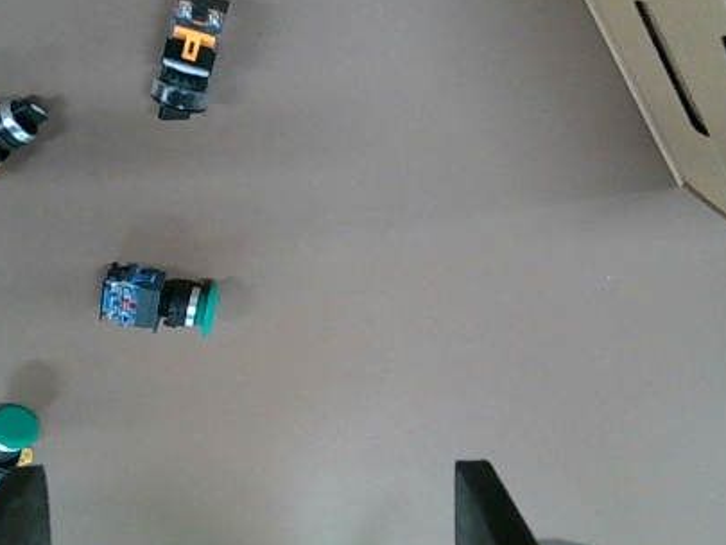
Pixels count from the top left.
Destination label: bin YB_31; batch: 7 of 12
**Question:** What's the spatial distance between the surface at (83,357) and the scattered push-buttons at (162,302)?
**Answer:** 9.5 centimeters

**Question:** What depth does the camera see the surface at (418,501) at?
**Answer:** 63.3 centimeters

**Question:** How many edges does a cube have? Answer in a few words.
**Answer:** Twelve edges

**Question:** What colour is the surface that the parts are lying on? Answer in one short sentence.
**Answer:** The surface is grey.

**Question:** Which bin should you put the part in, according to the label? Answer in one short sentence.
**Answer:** The part should go in bin YB_31.

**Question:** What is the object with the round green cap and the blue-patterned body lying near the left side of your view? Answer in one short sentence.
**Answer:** It is a push-button switch.

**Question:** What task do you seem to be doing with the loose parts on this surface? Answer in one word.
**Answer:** Sorting

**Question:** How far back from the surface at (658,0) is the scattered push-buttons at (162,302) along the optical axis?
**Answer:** 14.5 centimeters

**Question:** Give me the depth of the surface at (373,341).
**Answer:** 54.1 centimeters

